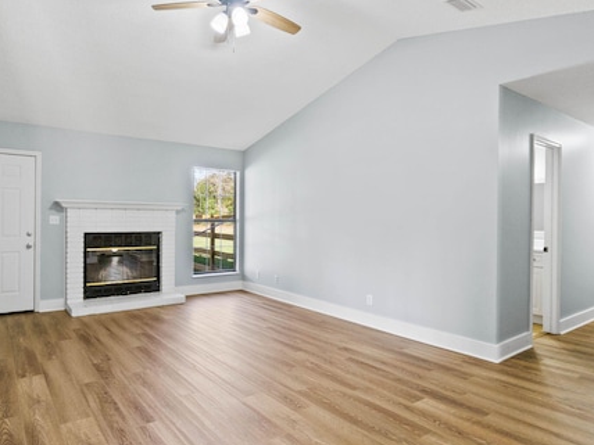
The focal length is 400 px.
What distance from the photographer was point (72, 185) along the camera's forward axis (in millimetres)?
5385

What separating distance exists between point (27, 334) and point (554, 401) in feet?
16.0

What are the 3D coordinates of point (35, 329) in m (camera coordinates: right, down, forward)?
(-2.99, 1.22, 4.27)

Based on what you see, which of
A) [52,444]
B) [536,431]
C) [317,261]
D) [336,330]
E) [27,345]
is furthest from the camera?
[317,261]

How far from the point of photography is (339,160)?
5.24m

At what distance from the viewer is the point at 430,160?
4.27 meters

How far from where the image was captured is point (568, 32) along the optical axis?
3.41 m

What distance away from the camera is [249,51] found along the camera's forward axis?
4351mm

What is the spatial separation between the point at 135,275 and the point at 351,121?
376 cm

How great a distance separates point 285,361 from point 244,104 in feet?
11.6

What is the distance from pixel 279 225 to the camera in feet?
20.5

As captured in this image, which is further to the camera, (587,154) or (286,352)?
(587,154)

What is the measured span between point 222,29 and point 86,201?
3.29 meters

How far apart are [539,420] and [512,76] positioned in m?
2.76

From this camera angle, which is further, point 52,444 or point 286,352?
point 286,352

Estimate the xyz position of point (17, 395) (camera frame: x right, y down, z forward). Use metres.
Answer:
(-1.99, 1.23, 2.63)

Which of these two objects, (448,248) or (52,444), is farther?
(448,248)

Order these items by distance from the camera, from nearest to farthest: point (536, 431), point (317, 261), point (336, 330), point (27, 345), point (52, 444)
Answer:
point (52, 444) → point (536, 431) → point (27, 345) → point (336, 330) → point (317, 261)

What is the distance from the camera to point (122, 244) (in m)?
5.66

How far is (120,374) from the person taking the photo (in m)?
3.07

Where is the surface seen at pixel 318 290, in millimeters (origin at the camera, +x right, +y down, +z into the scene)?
(278, 948, 5535)

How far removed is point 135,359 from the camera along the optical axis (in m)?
3.43

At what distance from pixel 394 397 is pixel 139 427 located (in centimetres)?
175
